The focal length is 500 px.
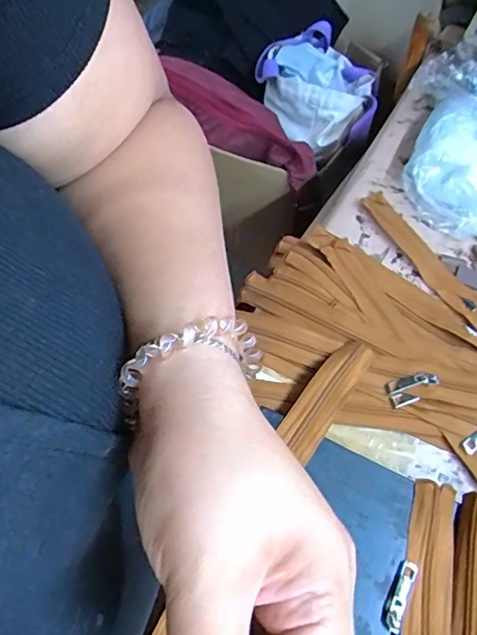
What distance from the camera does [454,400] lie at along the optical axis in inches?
15.54

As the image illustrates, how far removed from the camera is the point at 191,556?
0.492 ft

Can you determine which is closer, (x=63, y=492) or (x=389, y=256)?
(x=63, y=492)

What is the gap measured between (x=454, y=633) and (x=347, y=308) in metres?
0.240

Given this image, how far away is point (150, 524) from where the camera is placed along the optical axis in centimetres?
16.1

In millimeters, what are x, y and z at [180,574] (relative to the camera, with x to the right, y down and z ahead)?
(-17, 77, 151)

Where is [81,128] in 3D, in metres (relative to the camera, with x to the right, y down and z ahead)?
(-0.069, -0.084, 0.222)

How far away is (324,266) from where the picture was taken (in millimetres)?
453

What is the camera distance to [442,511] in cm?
34.0

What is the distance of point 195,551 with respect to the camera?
0.150 metres

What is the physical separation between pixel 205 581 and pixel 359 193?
44.8 centimetres

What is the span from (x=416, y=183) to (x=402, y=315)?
160 mm

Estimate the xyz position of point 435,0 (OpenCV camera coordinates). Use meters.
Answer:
(0.327, -0.526, 0.816)

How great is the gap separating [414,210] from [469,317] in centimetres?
13.2

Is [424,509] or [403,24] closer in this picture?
[424,509]

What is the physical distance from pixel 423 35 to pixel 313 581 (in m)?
0.705

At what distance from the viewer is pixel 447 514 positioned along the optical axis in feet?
1.113

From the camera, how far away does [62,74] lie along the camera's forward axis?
19.7 cm

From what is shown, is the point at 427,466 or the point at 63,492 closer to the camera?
the point at 63,492

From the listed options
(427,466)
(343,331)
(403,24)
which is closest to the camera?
(427,466)

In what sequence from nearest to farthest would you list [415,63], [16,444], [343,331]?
[16,444]
[343,331]
[415,63]

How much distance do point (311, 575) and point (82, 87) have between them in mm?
201

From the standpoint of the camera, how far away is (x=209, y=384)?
183 mm
